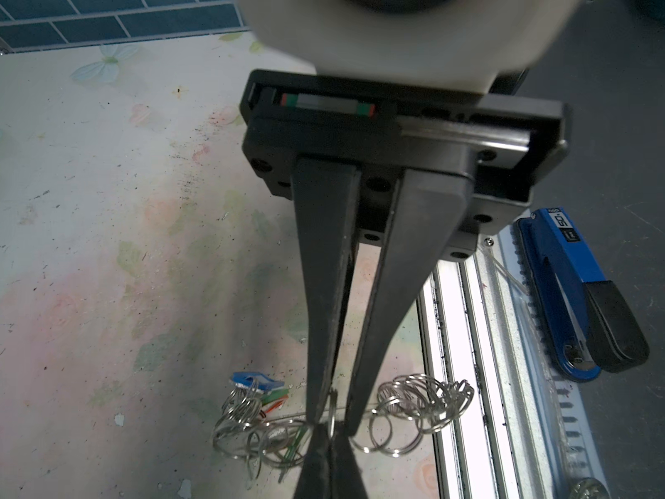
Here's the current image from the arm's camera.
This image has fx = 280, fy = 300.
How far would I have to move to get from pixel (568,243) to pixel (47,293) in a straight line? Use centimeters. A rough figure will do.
56 cm
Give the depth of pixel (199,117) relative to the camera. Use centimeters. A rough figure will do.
41 cm
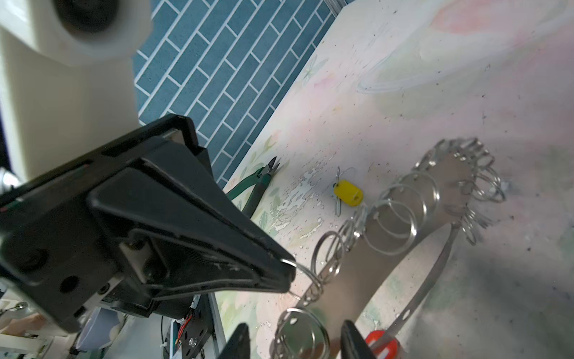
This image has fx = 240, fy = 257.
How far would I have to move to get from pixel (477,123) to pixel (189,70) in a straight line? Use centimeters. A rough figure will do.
62 cm
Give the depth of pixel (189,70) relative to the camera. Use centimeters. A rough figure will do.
63 cm
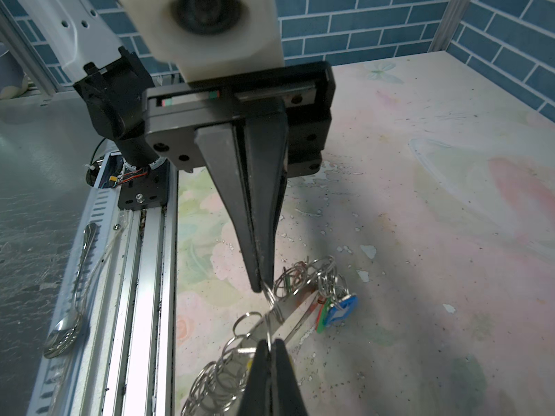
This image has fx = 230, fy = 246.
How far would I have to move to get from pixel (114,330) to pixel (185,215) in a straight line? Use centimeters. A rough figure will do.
16 cm
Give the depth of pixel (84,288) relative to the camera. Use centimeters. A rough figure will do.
27 cm
